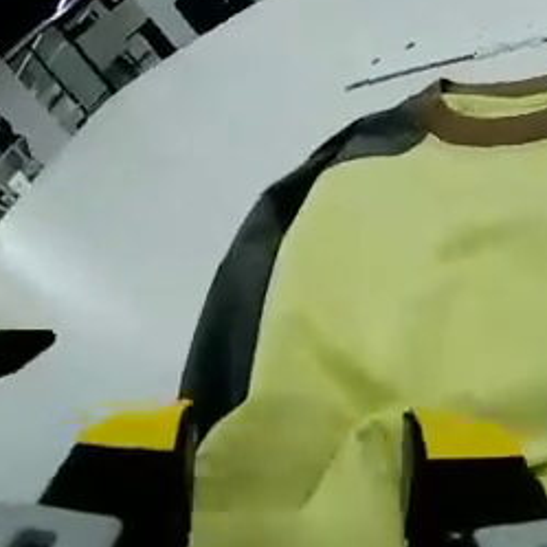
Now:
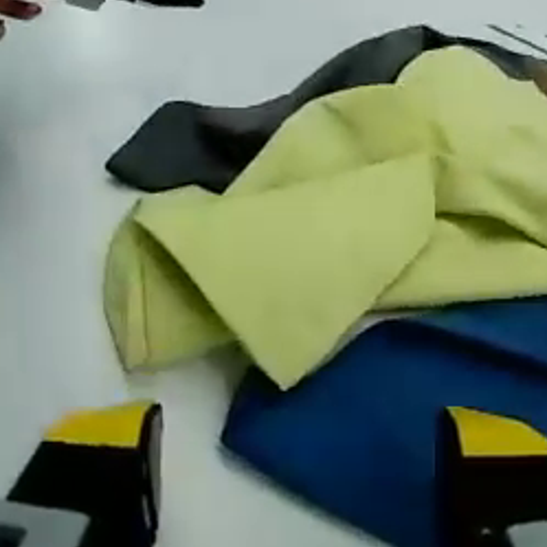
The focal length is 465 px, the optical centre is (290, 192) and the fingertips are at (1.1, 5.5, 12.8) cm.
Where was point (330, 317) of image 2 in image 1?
out of view
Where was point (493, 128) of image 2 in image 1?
[425, 273]
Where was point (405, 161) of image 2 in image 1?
[337, 469]
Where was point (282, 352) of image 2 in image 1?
out of view
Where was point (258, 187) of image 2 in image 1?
out of view
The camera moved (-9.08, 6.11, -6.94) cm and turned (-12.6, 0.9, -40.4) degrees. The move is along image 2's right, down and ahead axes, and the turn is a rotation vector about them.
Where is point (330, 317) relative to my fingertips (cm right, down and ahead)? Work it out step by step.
In image 1: out of view, so can't triangulate
Depth ≈ 15.0 cm
Right of the camera ≈ 1.3 cm
Down from the camera ≈ 4.2 cm
From the fingertips = (right, down, depth) − fingertips = (1.3, 4.2, 15.0) − (1.1, 5.5, 12.8) = (0.2, -1.3, 2.2) cm
Would closing now pinch that exact spot? no
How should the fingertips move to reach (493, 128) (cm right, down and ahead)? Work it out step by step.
In image 1: (425, 273)
Lens distortion: too large to triangulate
Depth ≈ 25.2 cm
Right of the camera ≈ 11.9 cm
Down from the camera ≈ -3.8 cm
From the fingertips = (right, down, depth) − fingertips = (11.9, -3.8, 25.2) − (1.1, 5.5, 12.8) = (10.8, -9.3, 12.4) cm
Would closing now pinch that exact spot? no
